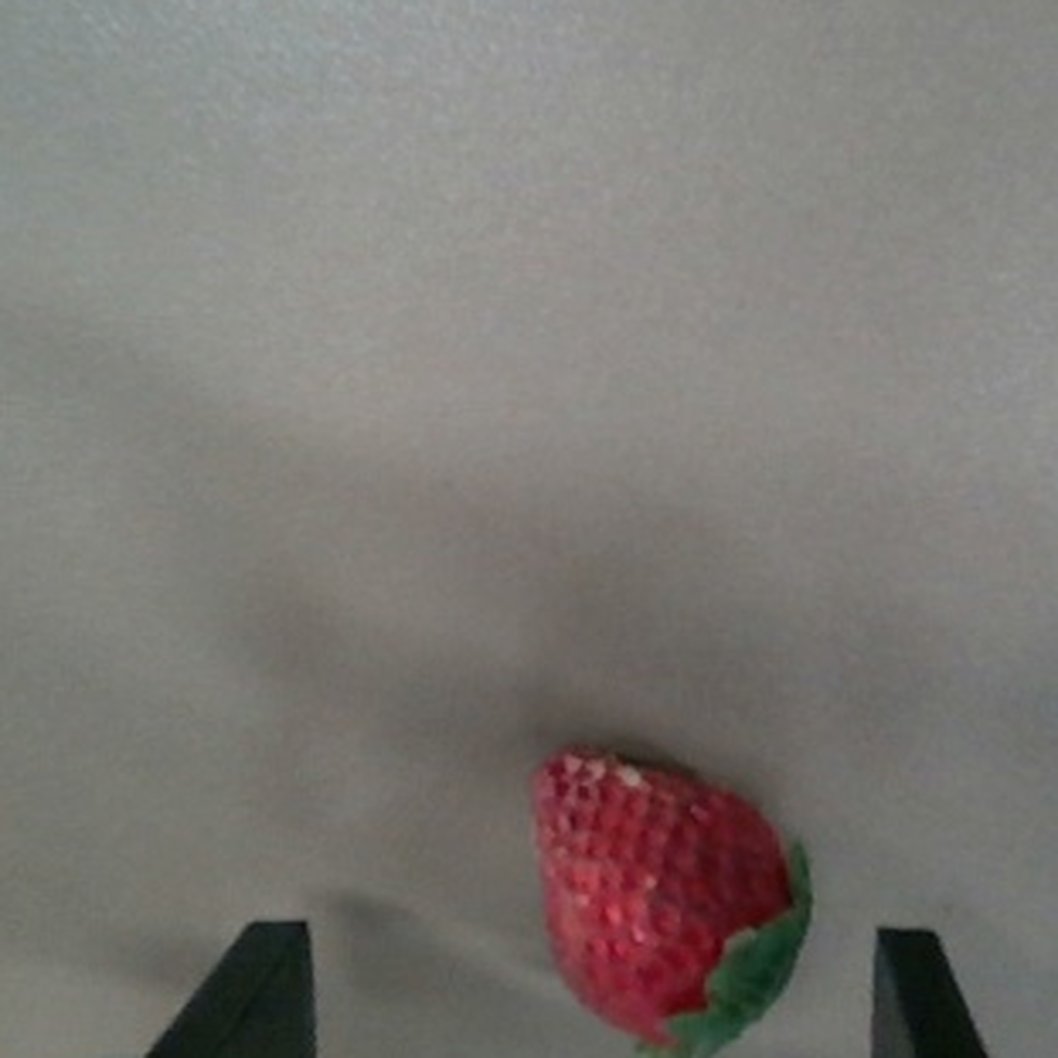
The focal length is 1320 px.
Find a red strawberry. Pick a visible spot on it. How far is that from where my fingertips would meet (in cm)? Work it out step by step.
Where the fingertips would meet: pixel (602, 984), depth ≈ 16.4 cm
Red strawberry: pixel (675, 893), depth ≈ 14.7 cm
Forward = object depth - fingertip depth = 14.7 - 16.4 = -1.7 cm
Right of the fingertips ≈ 0.9 cm
Down from the fingertips ≈ -1.7 cm
Distance = √(forward² + right² + down²) = √((-1.7)² + 0.9² + (-1.7)²) = 2.6 cm
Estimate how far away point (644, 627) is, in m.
0.161
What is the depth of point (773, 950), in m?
0.151
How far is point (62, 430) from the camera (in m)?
0.152
